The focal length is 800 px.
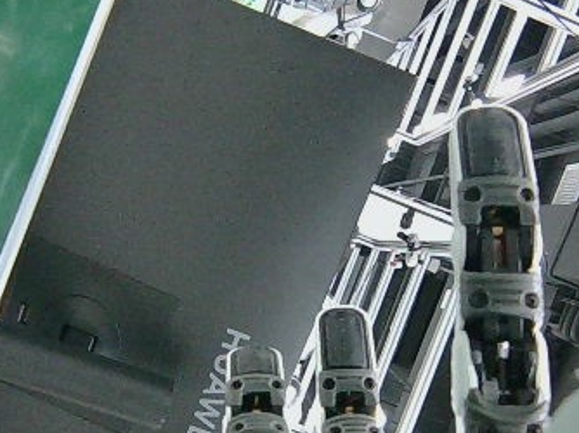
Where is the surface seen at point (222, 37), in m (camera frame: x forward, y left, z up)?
(0.585, 0.048, 0.127)

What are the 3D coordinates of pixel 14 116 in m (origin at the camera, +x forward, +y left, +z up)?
(0.174, 0.058, 0.021)

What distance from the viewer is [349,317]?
25.3cm

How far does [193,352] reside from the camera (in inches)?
23.95

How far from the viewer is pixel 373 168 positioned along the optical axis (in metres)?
0.58

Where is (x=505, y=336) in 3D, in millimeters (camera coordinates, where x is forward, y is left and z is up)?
(172, -47, -26)

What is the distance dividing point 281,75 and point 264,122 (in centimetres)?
3.5

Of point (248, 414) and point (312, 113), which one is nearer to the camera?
point (248, 414)

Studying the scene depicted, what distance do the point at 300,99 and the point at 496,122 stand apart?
408mm

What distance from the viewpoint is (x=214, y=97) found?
0.59 metres

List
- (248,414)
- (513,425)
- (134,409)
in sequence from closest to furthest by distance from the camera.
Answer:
(513,425) → (248,414) → (134,409)

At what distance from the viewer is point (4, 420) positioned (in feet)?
2.09

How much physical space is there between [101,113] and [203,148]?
8.0 cm

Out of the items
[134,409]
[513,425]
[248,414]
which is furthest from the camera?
[134,409]

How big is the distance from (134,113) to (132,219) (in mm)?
78

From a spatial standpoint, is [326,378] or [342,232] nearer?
[326,378]

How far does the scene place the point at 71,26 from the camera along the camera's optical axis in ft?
0.64

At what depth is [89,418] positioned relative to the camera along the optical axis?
0.63 m

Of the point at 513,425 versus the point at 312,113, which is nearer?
the point at 513,425

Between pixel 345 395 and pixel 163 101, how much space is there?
0.40 m

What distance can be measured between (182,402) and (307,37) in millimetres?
288

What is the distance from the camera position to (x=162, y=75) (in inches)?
23.36

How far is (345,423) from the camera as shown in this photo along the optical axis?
0.756 ft
